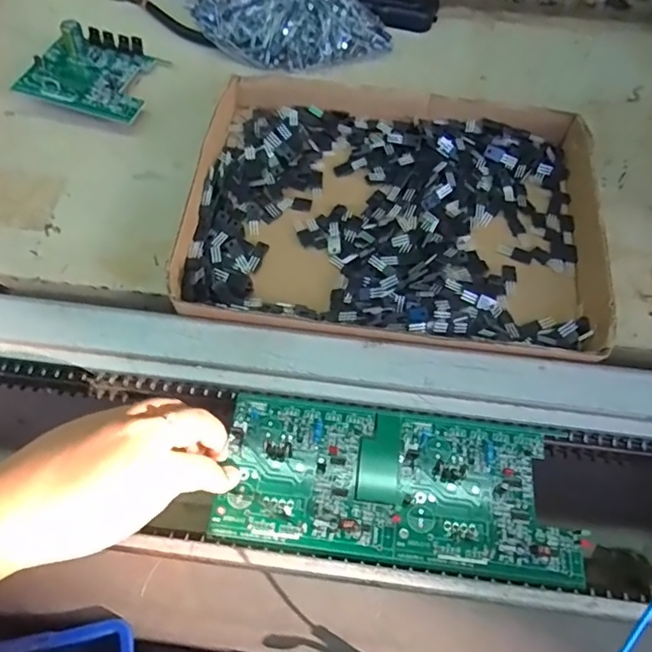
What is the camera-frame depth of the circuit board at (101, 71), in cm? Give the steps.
Opposite edges: (11, 88), (170, 64)
Real span across the line of sight ≈ 14.6 cm
Apparent span = √((170 - 11)² + (88 - 64)²) = 161 px
Focal length ≈ 560 px
Depth = focal length × real span / apparent span = 560 × 14.6 / 161 = 50.8 cm
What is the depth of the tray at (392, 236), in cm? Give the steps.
Opposite edges: (186, 202), (609, 253)
Real span across the line of sight ≈ 33.4 cm
Apparent span = √((609 - 186)² + (253 - 202)²) = 426 px
Depth = focal length × real span / apparent span = 560 × 33.4 / 426 = 43.9 cm
